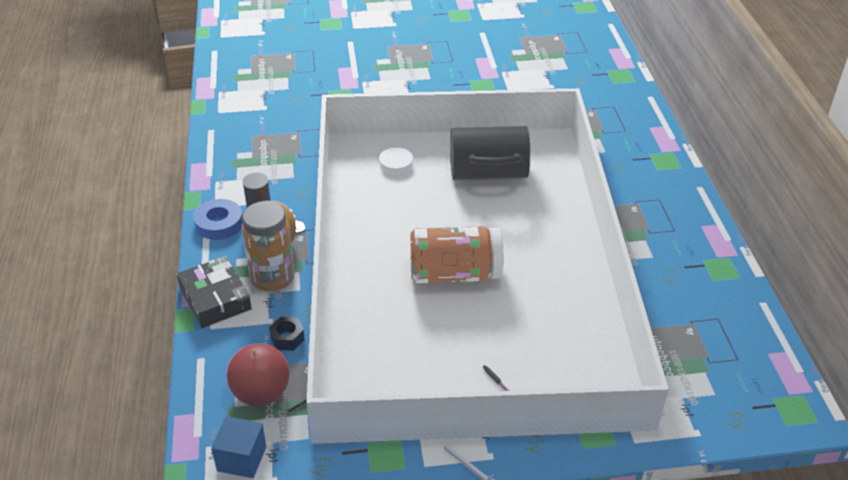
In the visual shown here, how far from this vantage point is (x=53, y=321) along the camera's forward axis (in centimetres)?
210.5

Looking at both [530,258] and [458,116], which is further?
[458,116]

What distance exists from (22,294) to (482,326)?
1.332 meters

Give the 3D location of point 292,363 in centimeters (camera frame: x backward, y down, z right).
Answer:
(-120.6, 15.3, -16.3)

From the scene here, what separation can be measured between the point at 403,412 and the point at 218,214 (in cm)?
48.0

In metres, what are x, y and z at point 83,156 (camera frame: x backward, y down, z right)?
(-2.540, -0.217, -0.887)

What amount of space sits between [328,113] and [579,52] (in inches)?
19.71

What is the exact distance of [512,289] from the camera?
1.298 m

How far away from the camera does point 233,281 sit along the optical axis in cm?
127.1

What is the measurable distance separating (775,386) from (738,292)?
160mm

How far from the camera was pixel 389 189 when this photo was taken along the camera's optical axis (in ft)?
4.770

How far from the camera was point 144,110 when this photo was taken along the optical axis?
2.695m

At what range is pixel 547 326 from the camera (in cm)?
124.9

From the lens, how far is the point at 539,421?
111.0cm

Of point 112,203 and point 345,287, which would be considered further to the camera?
point 112,203

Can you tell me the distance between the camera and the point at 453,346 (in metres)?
1.223

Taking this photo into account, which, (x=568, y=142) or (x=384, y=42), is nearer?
(x=568, y=142)
